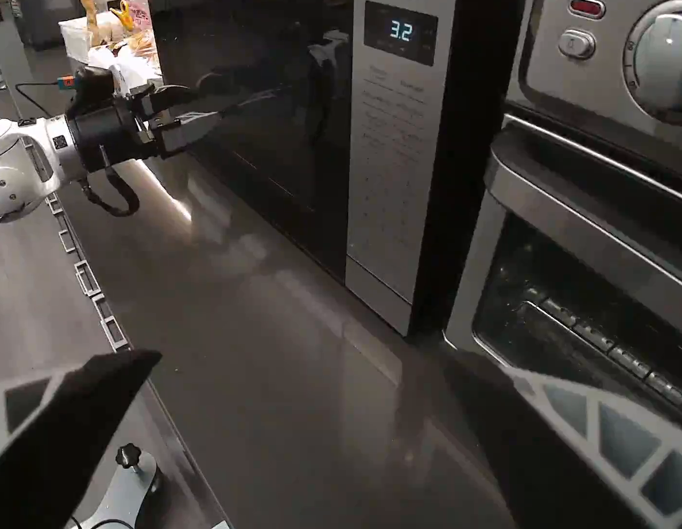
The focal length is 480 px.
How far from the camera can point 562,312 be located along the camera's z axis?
30.3cm

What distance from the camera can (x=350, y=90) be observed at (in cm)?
34.3

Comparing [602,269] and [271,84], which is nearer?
[602,269]

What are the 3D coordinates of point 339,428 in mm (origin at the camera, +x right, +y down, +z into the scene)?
(0, 127, 367)

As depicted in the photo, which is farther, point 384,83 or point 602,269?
point 384,83

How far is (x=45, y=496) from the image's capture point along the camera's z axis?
0.074 meters

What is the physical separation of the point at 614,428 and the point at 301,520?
0.929 ft

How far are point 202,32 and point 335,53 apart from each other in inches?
9.19

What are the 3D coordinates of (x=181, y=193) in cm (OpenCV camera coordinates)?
(-21.5, -9.5, 61.8)

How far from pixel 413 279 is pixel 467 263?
0.061 meters

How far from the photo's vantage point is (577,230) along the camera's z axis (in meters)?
0.195

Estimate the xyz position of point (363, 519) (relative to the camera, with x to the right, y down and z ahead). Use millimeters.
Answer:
(17, 171, 315)

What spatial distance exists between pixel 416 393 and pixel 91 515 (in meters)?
1.038

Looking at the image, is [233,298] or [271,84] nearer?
[271,84]

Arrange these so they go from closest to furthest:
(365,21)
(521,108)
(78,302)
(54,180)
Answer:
1. (521,108)
2. (365,21)
3. (54,180)
4. (78,302)

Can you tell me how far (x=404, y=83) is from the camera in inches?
11.73

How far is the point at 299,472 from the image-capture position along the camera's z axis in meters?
0.339

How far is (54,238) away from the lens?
6.205 ft

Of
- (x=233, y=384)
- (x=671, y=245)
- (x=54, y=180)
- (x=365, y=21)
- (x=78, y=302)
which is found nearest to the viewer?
(x=671, y=245)

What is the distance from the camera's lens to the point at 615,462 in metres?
0.074

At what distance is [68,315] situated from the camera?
1.550m

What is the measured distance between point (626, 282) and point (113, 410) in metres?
0.183

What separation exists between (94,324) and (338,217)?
54.82 inches
